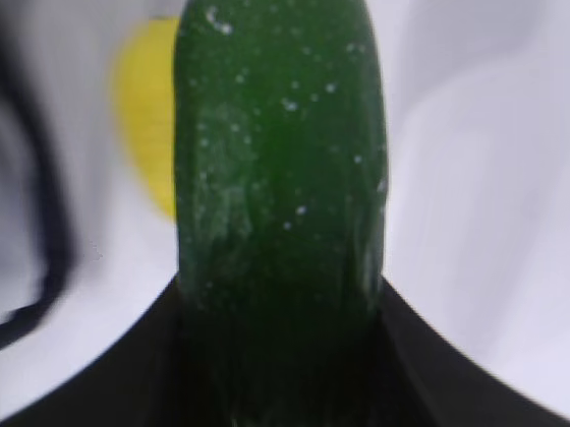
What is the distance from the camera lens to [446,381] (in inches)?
2.94

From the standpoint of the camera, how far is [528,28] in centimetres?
15.4

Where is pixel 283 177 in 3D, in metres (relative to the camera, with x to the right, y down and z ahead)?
(0.000, -0.006, 0.078)

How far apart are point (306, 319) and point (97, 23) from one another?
15.8 centimetres

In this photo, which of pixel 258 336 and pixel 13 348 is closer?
pixel 258 336

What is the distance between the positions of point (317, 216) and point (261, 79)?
0.023 metres

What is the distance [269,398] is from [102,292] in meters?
0.167

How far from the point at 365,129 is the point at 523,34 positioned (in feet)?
0.349

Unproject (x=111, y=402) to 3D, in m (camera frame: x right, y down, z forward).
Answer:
(-0.024, 0.026, 0.070)

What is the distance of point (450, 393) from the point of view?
0.071 metres

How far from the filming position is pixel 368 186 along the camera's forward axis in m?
0.081

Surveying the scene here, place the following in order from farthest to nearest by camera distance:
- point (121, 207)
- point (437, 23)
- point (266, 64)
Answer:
point (121, 207)
point (437, 23)
point (266, 64)

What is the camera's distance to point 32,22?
0.196 m

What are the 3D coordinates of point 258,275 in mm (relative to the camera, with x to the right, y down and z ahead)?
(-4, 10, 81)

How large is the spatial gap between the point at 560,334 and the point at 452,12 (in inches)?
4.71

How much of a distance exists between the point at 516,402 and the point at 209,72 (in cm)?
6.4

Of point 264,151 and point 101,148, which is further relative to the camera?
point 101,148

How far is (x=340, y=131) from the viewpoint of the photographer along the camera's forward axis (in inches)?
3.07

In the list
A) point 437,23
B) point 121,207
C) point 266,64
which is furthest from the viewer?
point 121,207

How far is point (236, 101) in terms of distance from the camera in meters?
0.076

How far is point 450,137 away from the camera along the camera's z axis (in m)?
0.172

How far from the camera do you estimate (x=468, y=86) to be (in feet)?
0.540
